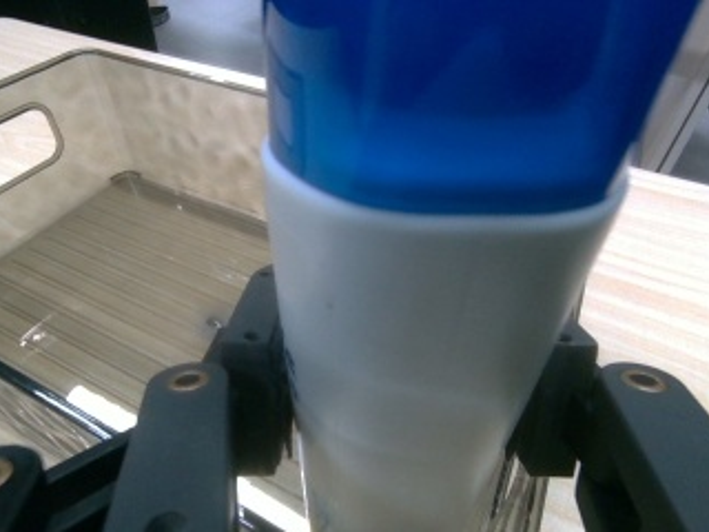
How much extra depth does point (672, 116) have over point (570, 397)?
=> It's 124.5 cm deeper.
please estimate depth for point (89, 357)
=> Close to 20.3 cm.
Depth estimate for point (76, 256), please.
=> Estimated at 24.3 cm.
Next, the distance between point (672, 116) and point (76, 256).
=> My estimate is 152.6 cm.
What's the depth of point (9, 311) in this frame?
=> Close to 21.7 cm.
